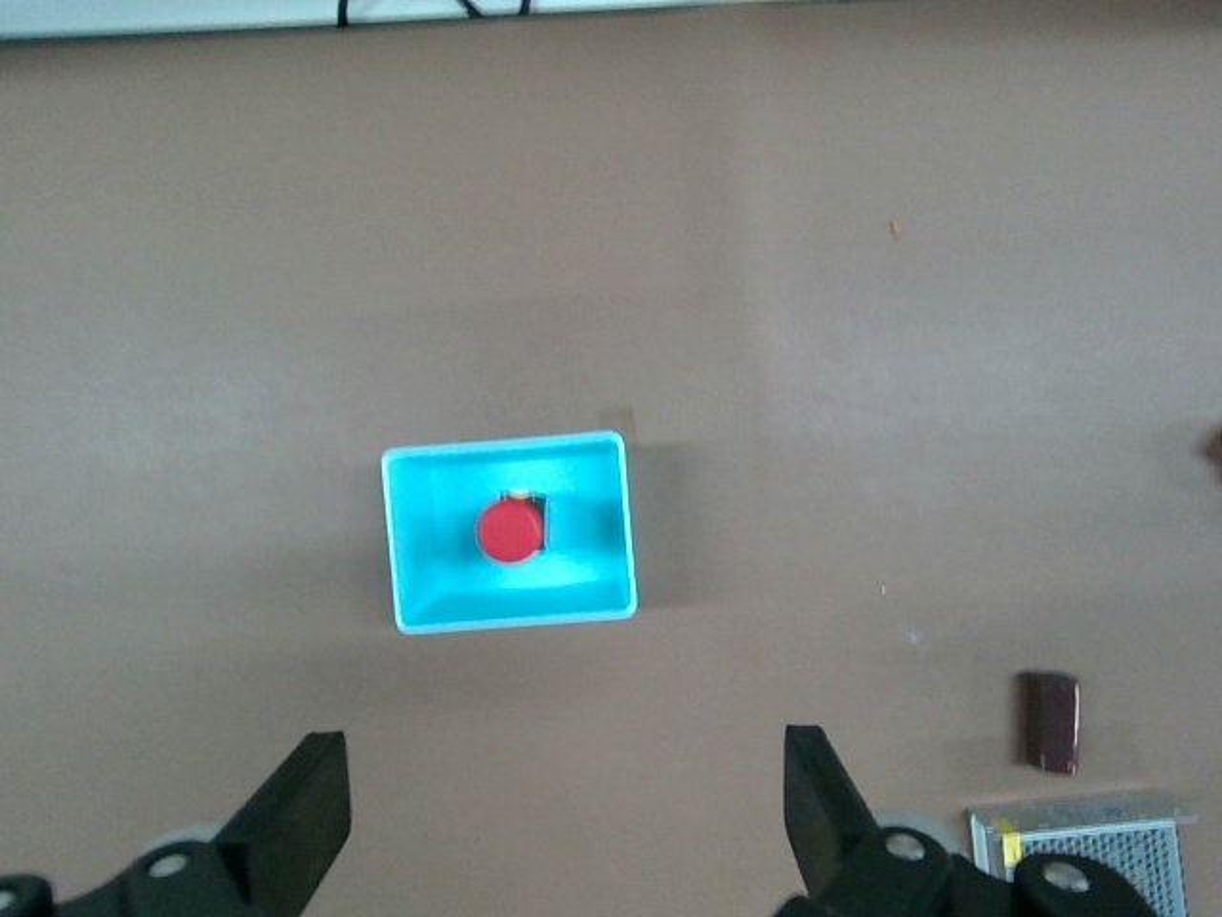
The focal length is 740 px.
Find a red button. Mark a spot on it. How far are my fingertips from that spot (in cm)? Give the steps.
Where the fingertips would meet: pixel (570, 746), depth ≈ 16.4 cm
Red button: pixel (510, 524), depth ≈ 42.7 cm
Forward = object depth - fingertip depth = 42.7 - 16.4 = 26.3 cm
Right of the fingertips ≈ -5.1 cm
Down from the fingertips ≈ -2.9 cm
Total distance = sqrt(forward^2 + right^2 + down^2) = sqrt(26.3^2 + (-5.1)^2 + (-2.9)^2) = 26.9 cm
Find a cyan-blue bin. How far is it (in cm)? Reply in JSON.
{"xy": [447, 583], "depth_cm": 50.7}
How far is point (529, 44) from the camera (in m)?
0.50
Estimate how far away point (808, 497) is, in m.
0.50
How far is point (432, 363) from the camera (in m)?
0.51
